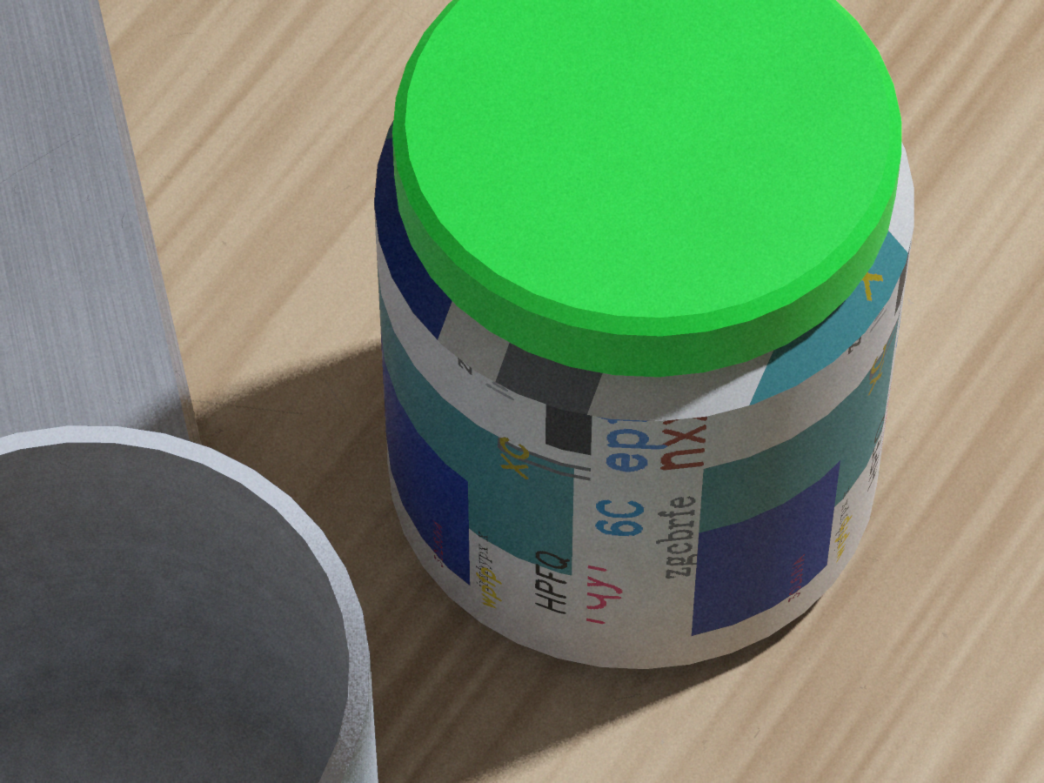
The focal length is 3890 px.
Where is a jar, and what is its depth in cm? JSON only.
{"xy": [639, 314], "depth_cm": 58.1}
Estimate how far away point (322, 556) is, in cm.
58.1
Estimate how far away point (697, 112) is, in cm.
60.2
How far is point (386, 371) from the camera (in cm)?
64.3
